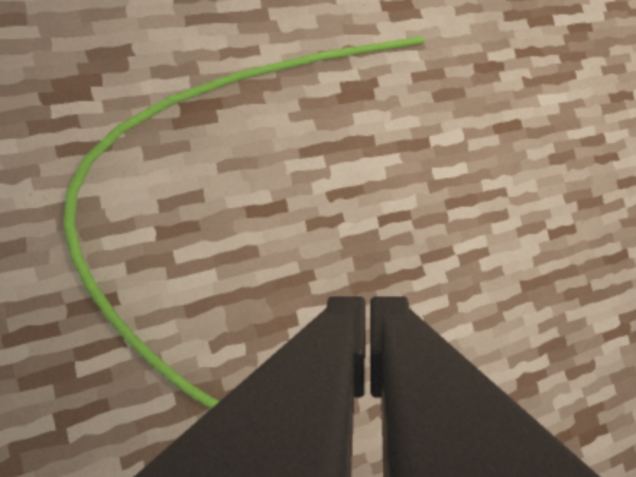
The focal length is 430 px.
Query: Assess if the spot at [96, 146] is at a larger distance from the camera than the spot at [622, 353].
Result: No
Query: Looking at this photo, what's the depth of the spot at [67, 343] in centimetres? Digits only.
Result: 26.7
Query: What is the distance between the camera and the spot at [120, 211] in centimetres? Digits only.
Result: 27.4
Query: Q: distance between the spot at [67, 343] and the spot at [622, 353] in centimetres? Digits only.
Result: 39.3
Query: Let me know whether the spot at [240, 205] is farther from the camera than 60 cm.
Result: No
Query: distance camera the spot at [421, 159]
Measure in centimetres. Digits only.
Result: 30.7
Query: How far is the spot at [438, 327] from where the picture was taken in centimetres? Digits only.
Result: 30.3
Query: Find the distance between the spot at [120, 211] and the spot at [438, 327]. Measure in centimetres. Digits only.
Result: 22.1
